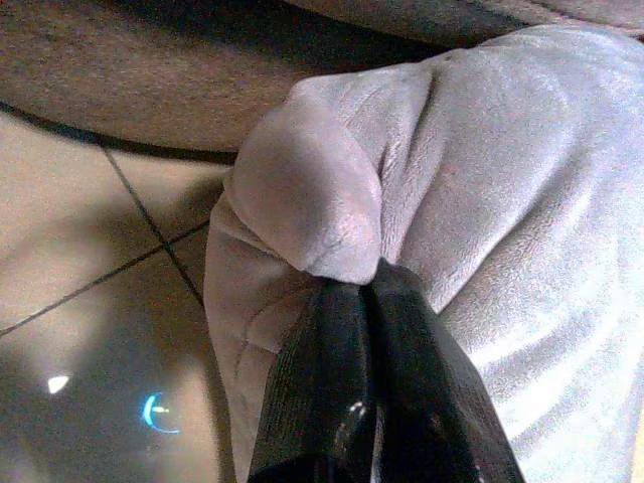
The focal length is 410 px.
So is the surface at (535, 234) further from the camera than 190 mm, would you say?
No

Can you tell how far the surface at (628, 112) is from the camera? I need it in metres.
About 0.133 m

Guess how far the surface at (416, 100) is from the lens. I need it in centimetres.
About 12.0 cm

